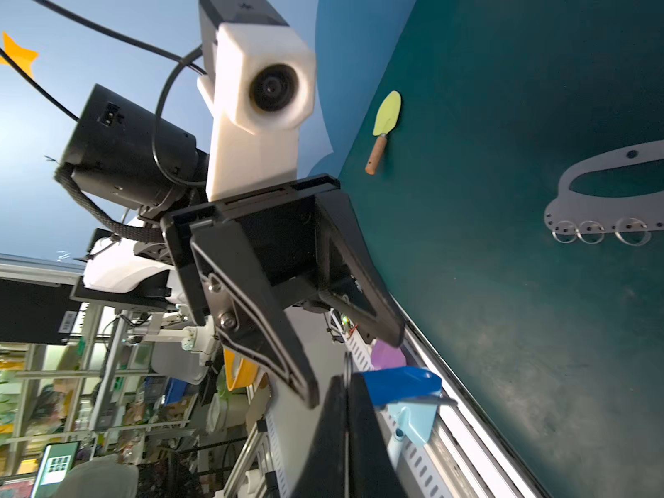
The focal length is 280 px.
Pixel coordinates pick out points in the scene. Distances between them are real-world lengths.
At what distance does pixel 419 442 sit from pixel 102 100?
464mm

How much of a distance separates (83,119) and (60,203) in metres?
0.61

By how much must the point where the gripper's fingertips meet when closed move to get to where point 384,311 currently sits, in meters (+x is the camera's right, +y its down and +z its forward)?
(0.024, -0.015, 0.043)

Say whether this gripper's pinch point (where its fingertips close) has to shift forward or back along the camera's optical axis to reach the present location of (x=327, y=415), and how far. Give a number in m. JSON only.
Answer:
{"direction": "back", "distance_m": 0.022}

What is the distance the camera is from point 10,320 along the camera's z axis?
713mm

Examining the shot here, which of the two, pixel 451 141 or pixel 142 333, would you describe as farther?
pixel 142 333

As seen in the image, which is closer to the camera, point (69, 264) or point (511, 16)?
point (511, 16)

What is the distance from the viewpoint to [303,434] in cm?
64.2

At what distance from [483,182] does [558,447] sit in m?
0.29

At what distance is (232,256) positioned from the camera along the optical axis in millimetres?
133

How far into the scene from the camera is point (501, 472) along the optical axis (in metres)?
0.32

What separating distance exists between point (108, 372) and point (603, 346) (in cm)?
104.1

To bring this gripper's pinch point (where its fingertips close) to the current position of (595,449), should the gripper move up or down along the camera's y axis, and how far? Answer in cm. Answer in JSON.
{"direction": "down", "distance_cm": 12.7}

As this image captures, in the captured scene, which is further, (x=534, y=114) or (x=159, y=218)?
(x=534, y=114)

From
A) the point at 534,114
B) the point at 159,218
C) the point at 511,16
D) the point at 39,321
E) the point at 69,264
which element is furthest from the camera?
the point at 39,321

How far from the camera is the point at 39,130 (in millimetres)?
532

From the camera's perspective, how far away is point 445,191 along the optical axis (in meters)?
0.44

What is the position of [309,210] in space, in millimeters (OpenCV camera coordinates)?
(-12, -22, 162)

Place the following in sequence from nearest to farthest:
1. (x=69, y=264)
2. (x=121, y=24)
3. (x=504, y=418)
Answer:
(x=504, y=418), (x=121, y=24), (x=69, y=264)

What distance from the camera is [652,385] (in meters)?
0.23

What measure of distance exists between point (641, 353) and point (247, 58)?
36.8 centimetres

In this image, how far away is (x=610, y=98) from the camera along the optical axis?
28.1cm

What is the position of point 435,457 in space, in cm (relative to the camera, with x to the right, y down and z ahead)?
(13.8, 25.5, 38.3)

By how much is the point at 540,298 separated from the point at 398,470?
0.31m

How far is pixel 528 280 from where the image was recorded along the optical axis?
0.32m

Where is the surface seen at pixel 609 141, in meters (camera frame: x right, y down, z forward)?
(0.297, -0.107, 0.277)

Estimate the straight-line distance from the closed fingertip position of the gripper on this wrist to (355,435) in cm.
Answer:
2.8
